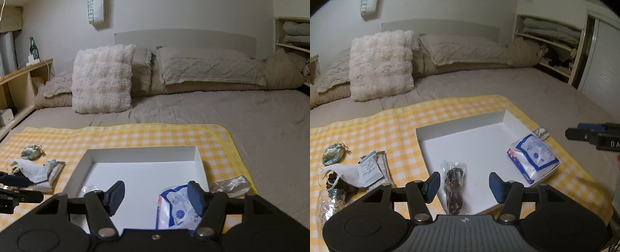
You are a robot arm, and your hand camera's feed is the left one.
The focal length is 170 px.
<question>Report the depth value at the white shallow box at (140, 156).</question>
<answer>about 46.4 cm</answer>
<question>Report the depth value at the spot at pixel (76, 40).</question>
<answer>about 110.8 cm</answer>
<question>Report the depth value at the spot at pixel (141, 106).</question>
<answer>about 85.1 cm</answer>
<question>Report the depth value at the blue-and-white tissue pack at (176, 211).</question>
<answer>about 26.9 cm</answer>
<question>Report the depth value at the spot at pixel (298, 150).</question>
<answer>about 42.7 cm</answer>
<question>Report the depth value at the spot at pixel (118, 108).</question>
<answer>about 80.0 cm</answer>
